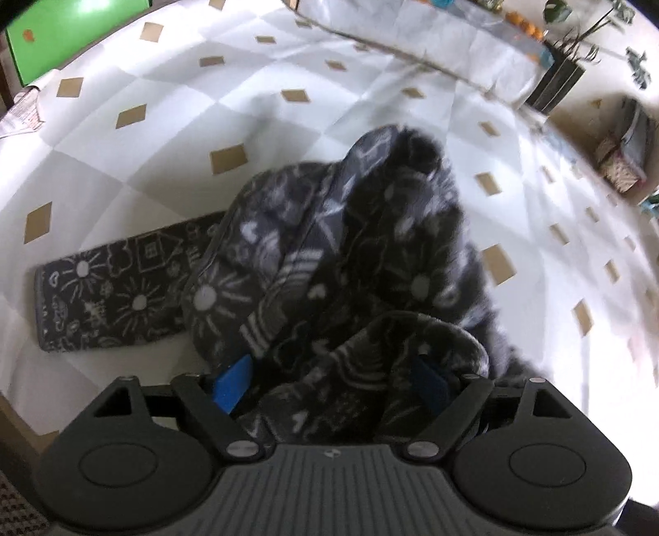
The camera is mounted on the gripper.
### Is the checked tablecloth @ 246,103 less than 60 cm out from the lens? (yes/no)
Yes

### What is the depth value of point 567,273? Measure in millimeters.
371 mm

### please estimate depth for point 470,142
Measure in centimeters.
47.9 cm

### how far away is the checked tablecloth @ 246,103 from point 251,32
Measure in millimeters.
314 mm

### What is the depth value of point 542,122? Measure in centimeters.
120.9 cm

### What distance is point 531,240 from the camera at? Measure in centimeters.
39.4 cm

